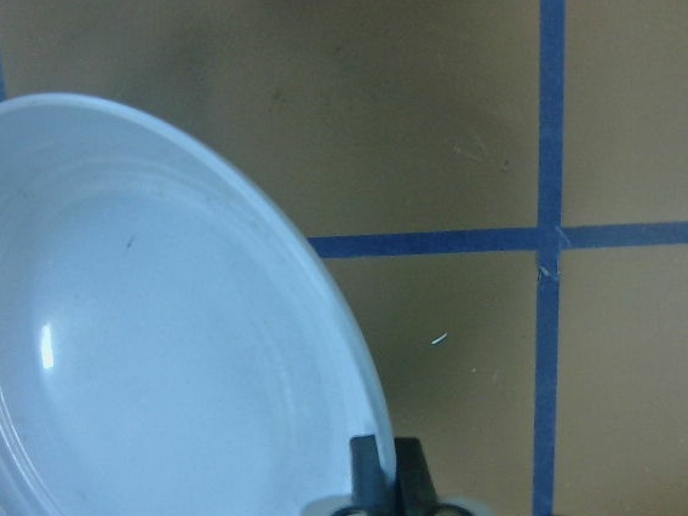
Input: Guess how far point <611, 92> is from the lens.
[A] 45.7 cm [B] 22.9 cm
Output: [B] 22.9 cm
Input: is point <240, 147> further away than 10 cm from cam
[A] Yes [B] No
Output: [A] Yes
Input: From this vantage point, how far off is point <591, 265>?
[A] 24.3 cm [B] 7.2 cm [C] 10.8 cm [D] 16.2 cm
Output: [A] 24.3 cm
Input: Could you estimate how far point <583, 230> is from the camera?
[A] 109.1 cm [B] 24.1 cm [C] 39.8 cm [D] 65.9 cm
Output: [B] 24.1 cm
